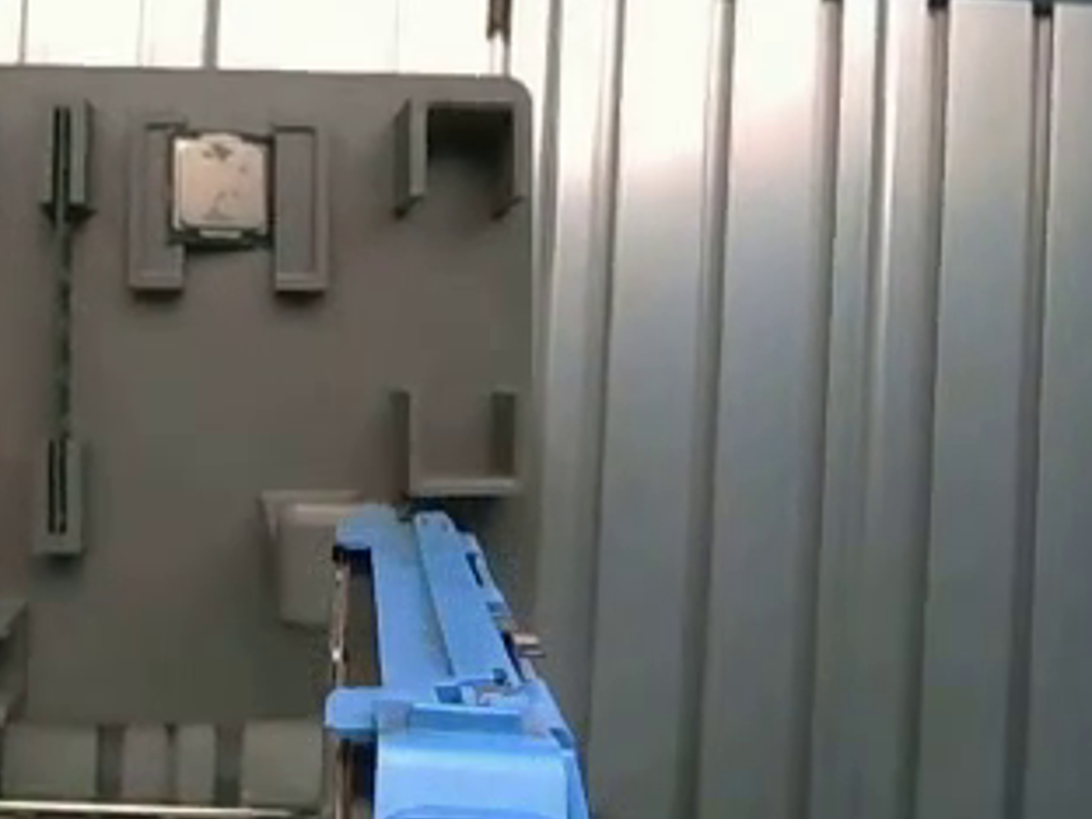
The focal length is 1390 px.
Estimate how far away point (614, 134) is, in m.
0.488
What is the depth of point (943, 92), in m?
0.498
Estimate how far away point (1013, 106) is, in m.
0.498
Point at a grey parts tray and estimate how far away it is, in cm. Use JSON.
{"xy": [229, 302], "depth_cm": 46.2}
